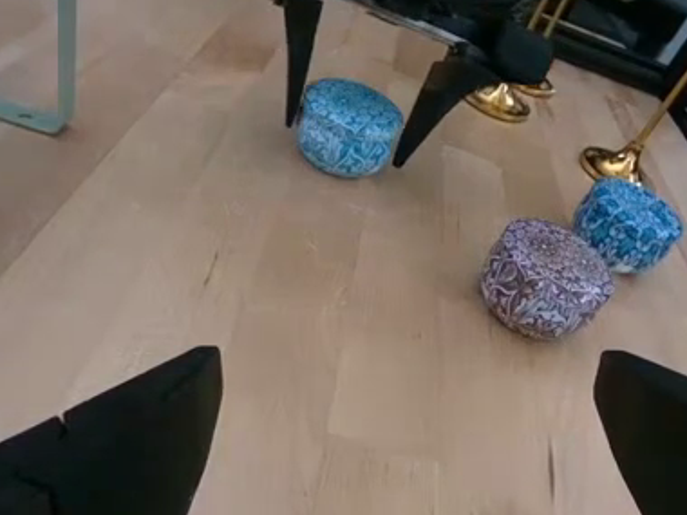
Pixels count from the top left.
The camera sees the spot at column 172, row 170 at a depth of 321 mm.
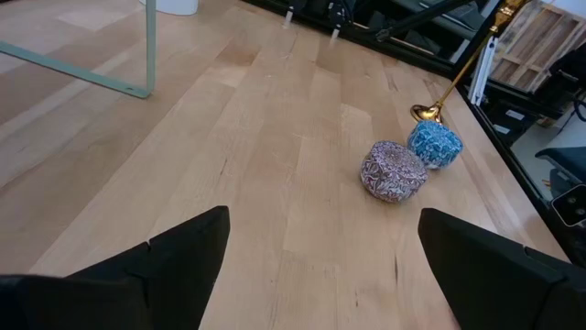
The camera sees the spot at column 32, row 150 at a depth of 224 mm.
